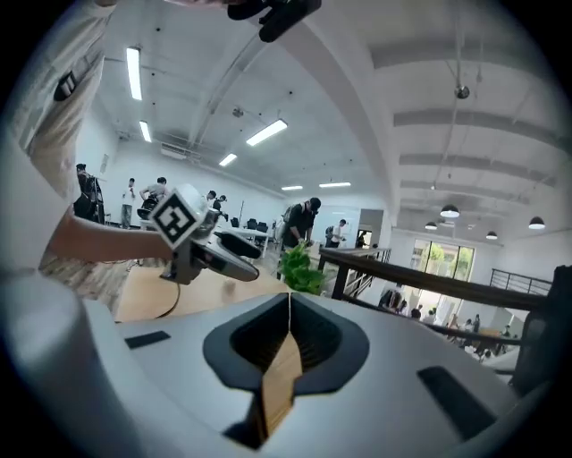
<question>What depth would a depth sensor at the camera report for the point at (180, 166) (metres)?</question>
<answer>About 4.15 metres.</answer>
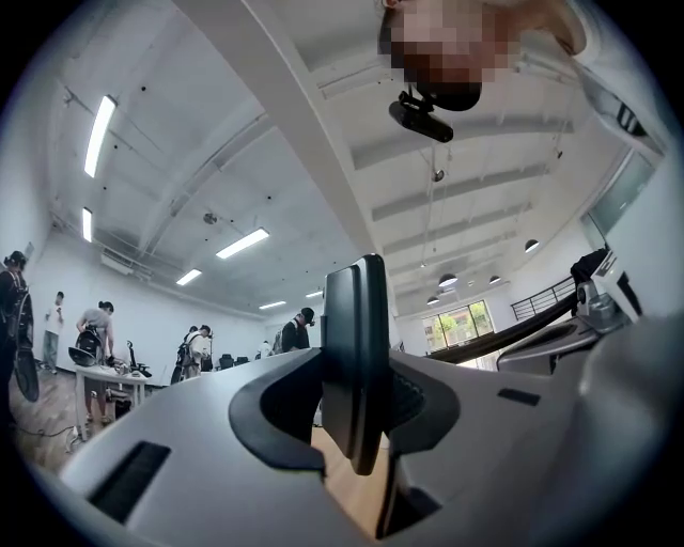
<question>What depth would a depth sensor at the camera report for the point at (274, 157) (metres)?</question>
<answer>About 1.98 metres.</answer>
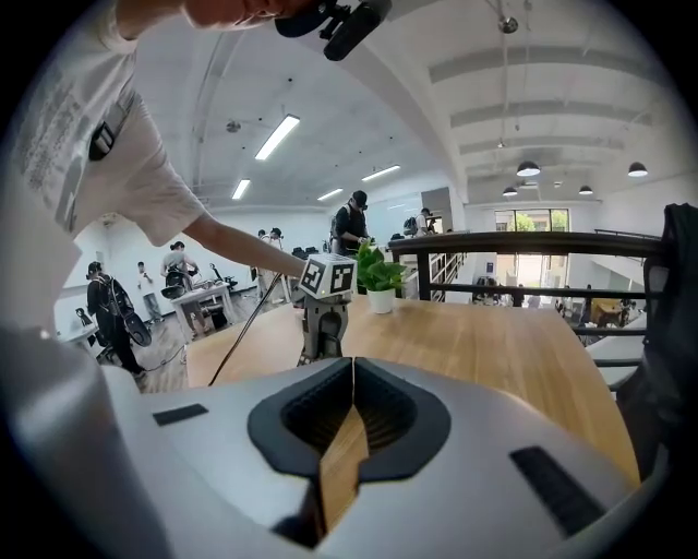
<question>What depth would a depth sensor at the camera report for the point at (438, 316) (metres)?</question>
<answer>About 0.55 metres.</answer>
